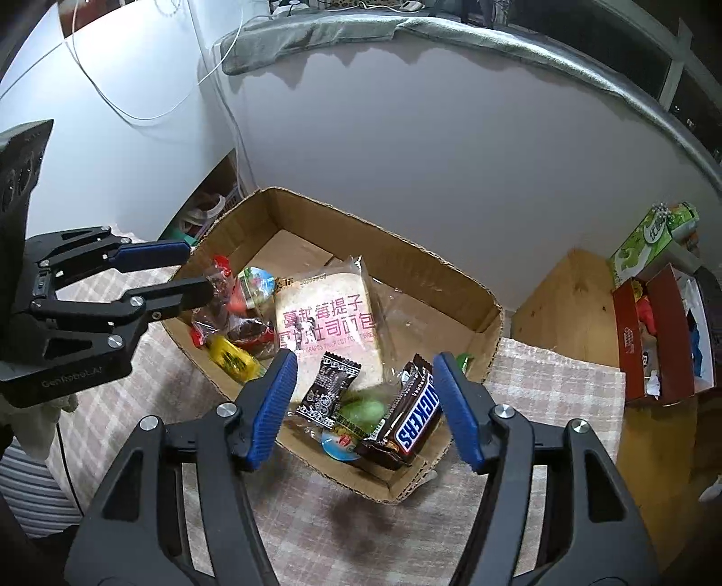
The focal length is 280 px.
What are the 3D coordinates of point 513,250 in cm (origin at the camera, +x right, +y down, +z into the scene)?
(41.2, -9.5, 67.9)

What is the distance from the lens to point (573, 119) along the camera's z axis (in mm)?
331

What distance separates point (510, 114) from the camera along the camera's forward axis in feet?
1.274

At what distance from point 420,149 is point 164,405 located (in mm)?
614

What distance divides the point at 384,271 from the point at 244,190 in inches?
28.63

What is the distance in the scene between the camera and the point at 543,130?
0.384m

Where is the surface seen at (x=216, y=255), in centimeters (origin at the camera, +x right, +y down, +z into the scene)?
(-14.4, -2.9, 24.9)

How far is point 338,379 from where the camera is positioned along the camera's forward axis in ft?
0.580

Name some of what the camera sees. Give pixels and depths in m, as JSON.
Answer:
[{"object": "open cardboard box", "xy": [397, 257], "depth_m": 0.234}]

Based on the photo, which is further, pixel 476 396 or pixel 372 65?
pixel 372 65

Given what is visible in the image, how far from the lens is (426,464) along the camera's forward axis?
0.141 meters

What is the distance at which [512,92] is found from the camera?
349 mm

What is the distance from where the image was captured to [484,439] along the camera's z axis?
6.6 centimetres

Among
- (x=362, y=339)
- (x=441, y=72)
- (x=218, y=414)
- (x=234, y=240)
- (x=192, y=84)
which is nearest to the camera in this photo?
(x=218, y=414)

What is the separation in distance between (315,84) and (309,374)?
549mm

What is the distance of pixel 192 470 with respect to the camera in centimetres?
18.1

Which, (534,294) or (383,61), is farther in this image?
(534,294)

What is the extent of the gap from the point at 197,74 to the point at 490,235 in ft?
2.754
